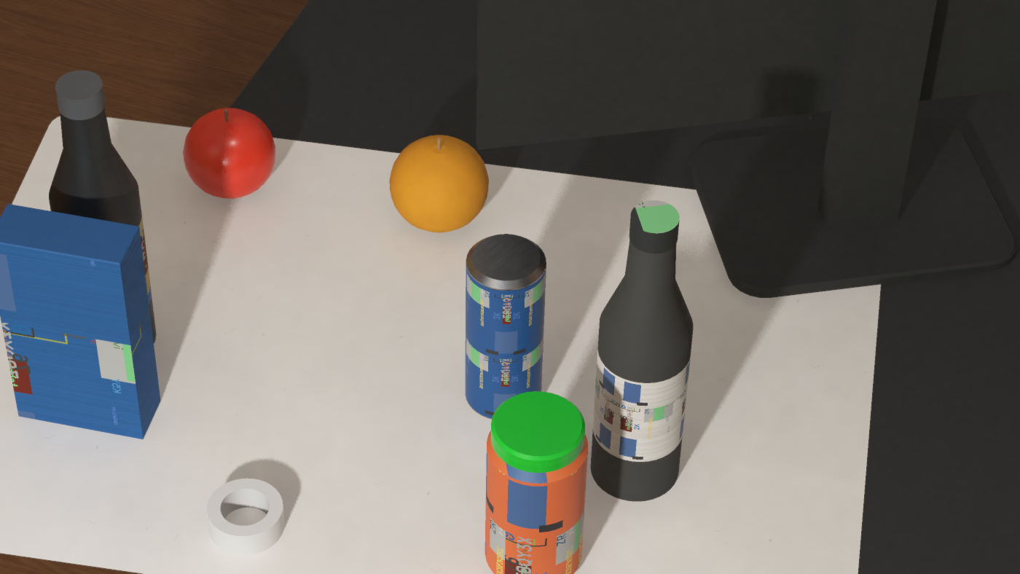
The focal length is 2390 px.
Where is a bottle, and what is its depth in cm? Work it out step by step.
Pixel: (642, 365)
Opposite edges: (597, 347), (690, 354)
Apparent span = √((690 − 597)² + (354 − 347)²) = 93 px
Actual span ≈ 5.9 cm
Depth = focal length × actual span ÷ apparent span = 2390 × 5.9 ÷ 93 = 151.6 cm
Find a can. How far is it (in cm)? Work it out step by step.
Pixel: (503, 320)
Opposite edges: (466, 326), (544, 326)
Apparent span = 544 − 466 = 78 px
Actual span ≈ 5.2 cm
Depth = focal length × actual span ÷ apparent span = 2390 × 5.2 ÷ 78 = 159.3 cm
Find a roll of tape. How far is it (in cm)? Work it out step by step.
Pixel: (247, 534)
Opposite edges: (245, 478), (245, 554)
Apparent span = 554 − 478 = 76 px
Actual span ≈ 5.3 cm
Depth = focal length × actual span ÷ apparent span = 2390 × 5.3 ÷ 76 = 166.7 cm
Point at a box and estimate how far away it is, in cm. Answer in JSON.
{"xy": [77, 321], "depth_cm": 156.1}
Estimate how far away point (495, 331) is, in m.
1.583
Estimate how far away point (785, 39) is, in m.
1.676
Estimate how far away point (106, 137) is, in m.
1.563
